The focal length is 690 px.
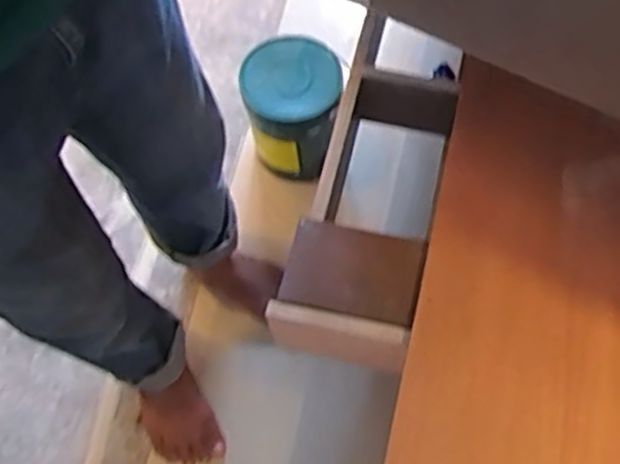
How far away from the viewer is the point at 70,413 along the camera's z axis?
112.4cm

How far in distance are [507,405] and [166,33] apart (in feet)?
1.780

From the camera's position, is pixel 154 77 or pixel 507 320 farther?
pixel 507 320

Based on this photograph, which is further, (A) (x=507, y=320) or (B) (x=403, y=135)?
(B) (x=403, y=135)

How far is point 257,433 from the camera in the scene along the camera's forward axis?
1.106m

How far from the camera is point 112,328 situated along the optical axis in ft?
2.612

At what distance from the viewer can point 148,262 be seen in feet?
4.095

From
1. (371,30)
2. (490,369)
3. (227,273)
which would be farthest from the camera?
(227,273)

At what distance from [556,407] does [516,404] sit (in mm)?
46

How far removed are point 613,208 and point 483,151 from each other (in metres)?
0.186

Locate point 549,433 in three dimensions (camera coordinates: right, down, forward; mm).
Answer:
(273, 231, 761)

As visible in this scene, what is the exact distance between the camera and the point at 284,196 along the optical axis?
131.6cm

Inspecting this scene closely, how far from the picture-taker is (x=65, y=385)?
3.741ft

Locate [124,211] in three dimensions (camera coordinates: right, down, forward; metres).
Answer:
(-0.333, -0.035, 1.267)

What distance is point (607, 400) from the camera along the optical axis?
77.5 centimetres

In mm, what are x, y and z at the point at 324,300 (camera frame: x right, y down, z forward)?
(19, 86, 863)

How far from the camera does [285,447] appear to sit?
42.90 inches

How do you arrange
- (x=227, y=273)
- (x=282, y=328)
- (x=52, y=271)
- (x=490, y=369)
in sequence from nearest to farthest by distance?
(x=52, y=271) < (x=490, y=369) < (x=282, y=328) < (x=227, y=273)

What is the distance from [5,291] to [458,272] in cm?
51.4

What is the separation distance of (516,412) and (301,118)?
1.992 feet

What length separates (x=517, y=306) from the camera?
83.5 cm

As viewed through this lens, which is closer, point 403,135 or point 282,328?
point 282,328

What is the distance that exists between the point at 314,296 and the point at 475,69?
16.24 inches
